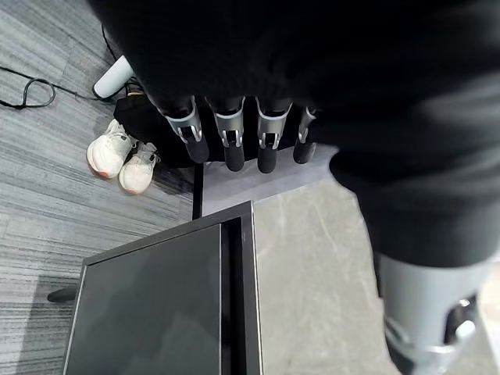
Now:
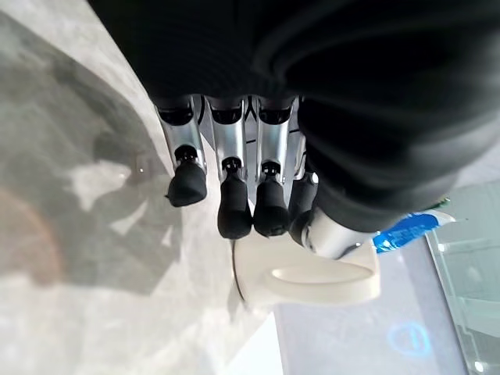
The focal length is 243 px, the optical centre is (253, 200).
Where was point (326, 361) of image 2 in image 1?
out of view
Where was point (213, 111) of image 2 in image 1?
on the gripper
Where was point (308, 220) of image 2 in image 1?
on the gripper
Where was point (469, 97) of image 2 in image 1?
on the gripper
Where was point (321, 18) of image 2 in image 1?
on the gripper
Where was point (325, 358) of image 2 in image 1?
out of view
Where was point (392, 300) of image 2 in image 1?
out of view
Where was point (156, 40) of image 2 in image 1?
on the gripper
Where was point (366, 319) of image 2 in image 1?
out of view
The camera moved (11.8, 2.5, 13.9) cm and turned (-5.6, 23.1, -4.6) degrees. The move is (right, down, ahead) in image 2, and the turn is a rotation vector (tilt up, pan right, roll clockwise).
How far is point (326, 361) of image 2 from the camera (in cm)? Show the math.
Match in image 1: out of view, so can't triangulate
Depth by eye ≈ 45.7 cm
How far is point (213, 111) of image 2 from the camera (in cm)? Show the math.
Match in image 1: it moves with the camera, so can't triangulate
Depth by eye ≈ 11.8 cm
